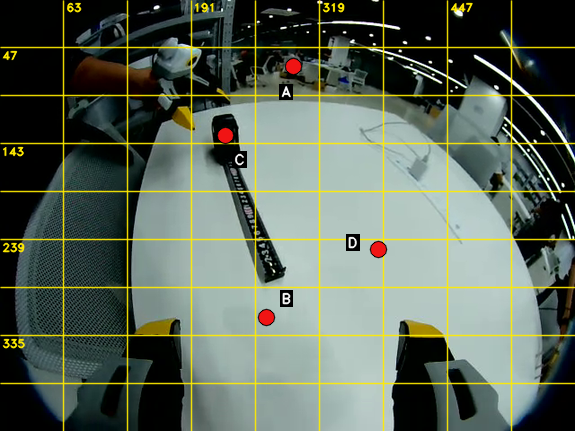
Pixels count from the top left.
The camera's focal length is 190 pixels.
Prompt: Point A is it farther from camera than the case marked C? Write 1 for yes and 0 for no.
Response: 1

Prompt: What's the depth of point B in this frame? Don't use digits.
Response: seven inches

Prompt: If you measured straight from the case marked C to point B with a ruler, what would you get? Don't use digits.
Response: twelve inches

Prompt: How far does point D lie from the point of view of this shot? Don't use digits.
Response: ten inches

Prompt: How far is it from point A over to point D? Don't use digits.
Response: one hundred eighty-three inches

